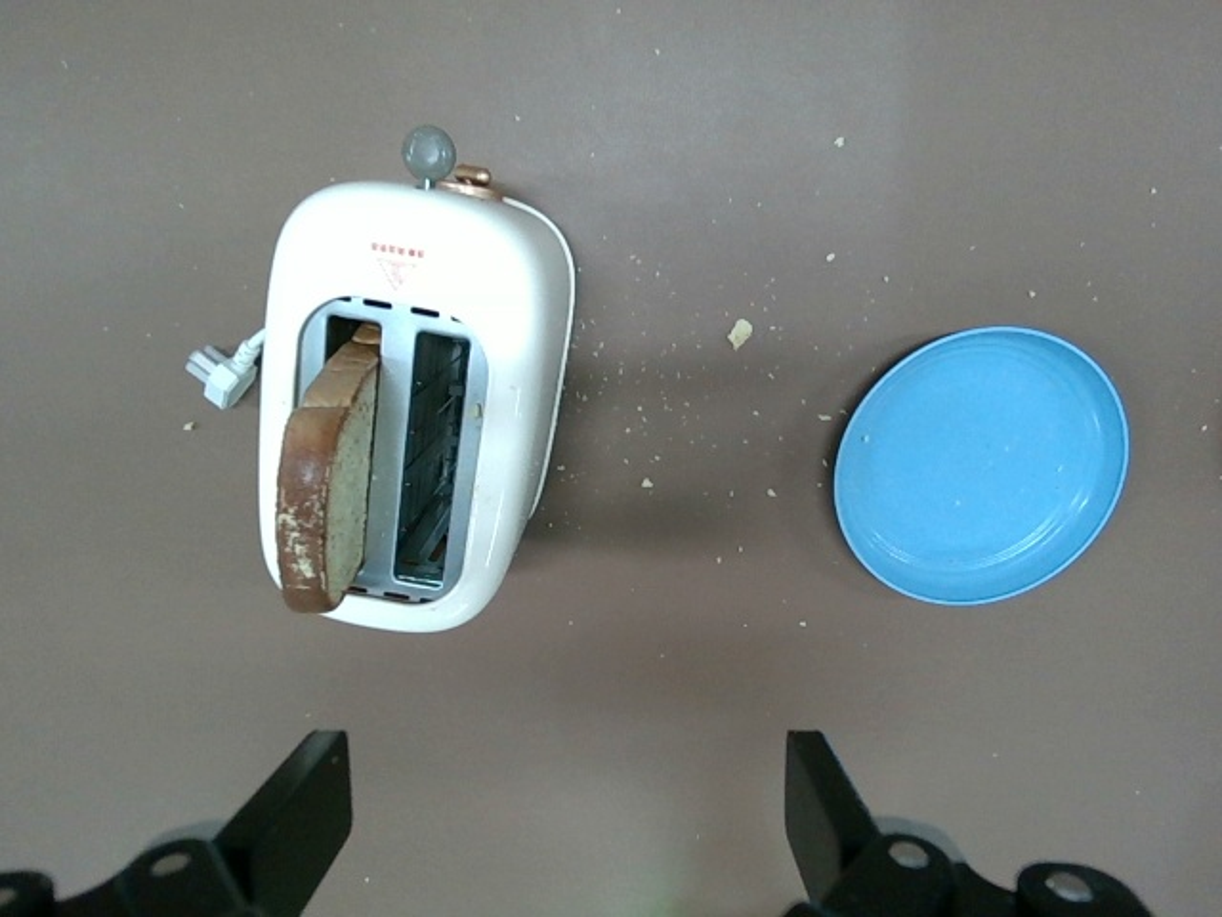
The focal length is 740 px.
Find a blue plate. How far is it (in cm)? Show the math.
Pixel: (982, 465)
Edges: (873, 573), (1088, 358)
Apparent size = √((1088 - 873)² + (573 - 358)²) = 304 px
Real size ≈ 19.9 cm
Distance from the camera = focal length × real size / apparent size = 740 × 19.9 / 304 = 48.4 cm
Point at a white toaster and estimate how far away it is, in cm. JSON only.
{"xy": [516, 287], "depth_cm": 33.4}
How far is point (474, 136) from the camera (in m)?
0.461
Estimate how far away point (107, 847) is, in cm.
63.9
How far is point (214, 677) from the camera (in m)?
0.584
